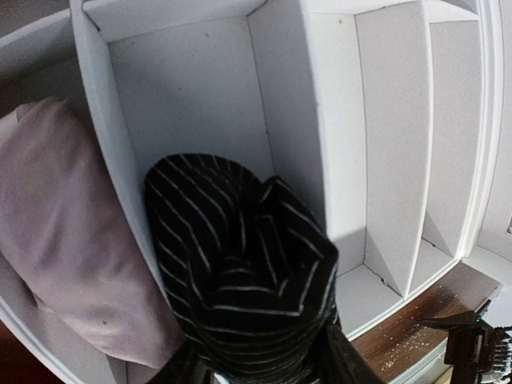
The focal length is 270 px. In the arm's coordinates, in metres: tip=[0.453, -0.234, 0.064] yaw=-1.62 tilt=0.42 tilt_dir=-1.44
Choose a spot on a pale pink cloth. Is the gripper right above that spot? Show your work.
Pale pink cloth: pixel (65, 240)
Spot straight below the gripper: (266, 337)
Gap right in the image ≈ -0.059 m
Gap up in the image ≈ 0.049 m
Image right, in the arm's axes = (cos(yaw), sin(yaw)) = (cos(-1.62), sin(-1.62)) = (-0.049, -0.999)
Image up, in the arm's axes = (-sin(yaw), cos(yaw)) = (0.999, -0.049)
Move = gap right * image right + gap up * image up = -0.059 * (-0.049, -0.999) + 0.049 * (0.999, -0.049) = (0.052, 0.057) m
Target = tip + move = (0.453, -0.234) + (0.052, 0.057) = (0.505, -0.177) m
Distance to move = sqrt(0.052^2 + 0.057^2) = 0.077 m
Lined up (within 0.02 m)? 0.077 >= 0.02, so no
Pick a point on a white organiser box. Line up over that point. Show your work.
White organiser box: pixel (191, 88)
Spot straight below the gripper: (266, 337)
Gap right in the image ≈ -0.011 m
Gap up in the image ≈ 0.090 m
Image right, in the arm's axes = (cos(yaw), sin(yaw)) = (cos(-1.62), sin(-1.62)) = (-0.049, -0.999)
Image up, in the arm's axes = (-sin(yaw), cos(yaw)) = (0.999, -0.049)
Move = gap right * image right + gap up * image up = -0.011 * (-0.049, -0.999) + 0.090 * (0.999, -0.049) = (0.090, 0.007) m
Target = tip + move = (0.453, -0.234) + (0.090, 0.007) = (0.543, -0.227) m
Distance to move = sqrt(0.090^2 + 0.007^2) = 0.090 m
Lined up before moving (within 0.02 m)? 0.090 >= 0.02, so no
